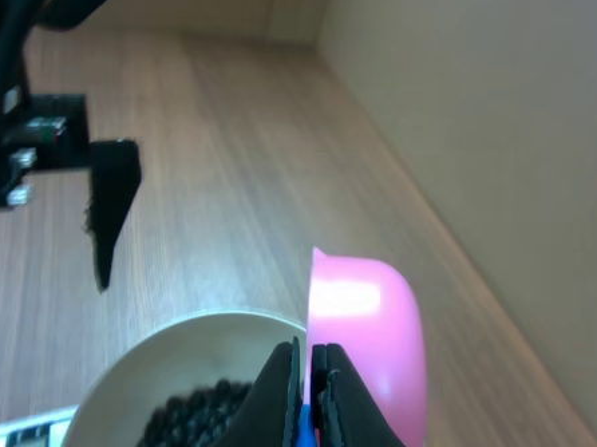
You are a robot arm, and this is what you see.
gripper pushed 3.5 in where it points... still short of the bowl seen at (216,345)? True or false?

True.

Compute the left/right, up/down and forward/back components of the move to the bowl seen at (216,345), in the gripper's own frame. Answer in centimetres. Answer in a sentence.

The fingertips will meet the bowl seen at (216,345) after a gripper-frame move of 6.4 cm to the left, 13.3 cm down and 15.0 cm forward.

